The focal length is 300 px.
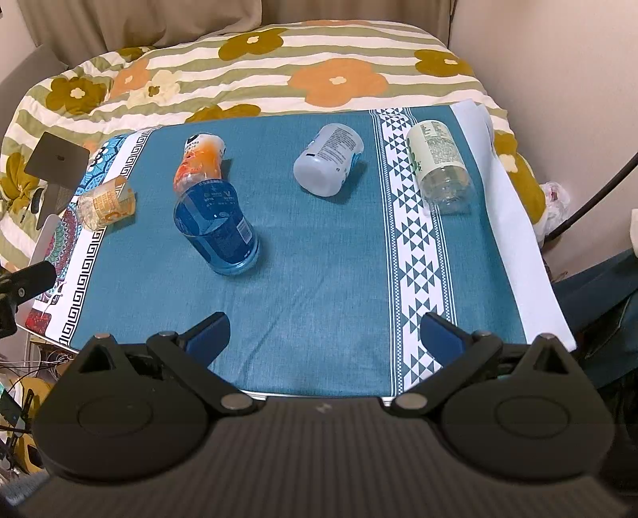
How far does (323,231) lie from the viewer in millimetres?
332

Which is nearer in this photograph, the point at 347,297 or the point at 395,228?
the point at 347,297

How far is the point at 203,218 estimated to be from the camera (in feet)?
0.953

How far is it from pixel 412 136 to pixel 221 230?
249 mm

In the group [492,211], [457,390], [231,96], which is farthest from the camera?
[231,96]

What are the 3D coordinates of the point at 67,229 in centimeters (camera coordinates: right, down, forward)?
(-42.3, -2.9, 35.6)

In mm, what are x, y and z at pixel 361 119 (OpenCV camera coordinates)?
(58, -195, 424)

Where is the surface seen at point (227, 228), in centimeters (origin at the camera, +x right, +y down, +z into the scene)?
(-8.4, -1.6, 25.4)

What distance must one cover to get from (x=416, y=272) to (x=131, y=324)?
32.9 cm

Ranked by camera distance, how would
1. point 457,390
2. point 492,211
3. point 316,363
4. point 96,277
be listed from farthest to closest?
point 96,277 > point 492,211 > point 316,363 > point 457,390

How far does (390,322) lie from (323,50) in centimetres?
95.4

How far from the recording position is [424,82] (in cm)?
75.2

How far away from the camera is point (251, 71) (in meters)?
0.832

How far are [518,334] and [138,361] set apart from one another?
286 mm

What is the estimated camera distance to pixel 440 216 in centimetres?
33.4

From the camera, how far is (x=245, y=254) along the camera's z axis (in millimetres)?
296

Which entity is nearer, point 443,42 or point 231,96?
point 231,96

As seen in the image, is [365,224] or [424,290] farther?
[365,224]

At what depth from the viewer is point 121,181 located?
0.331 meters

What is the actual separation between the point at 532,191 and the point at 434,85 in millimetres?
439

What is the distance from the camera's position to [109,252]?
334 millimetres

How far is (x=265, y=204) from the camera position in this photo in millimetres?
354

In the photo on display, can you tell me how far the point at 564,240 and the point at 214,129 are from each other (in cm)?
92.0
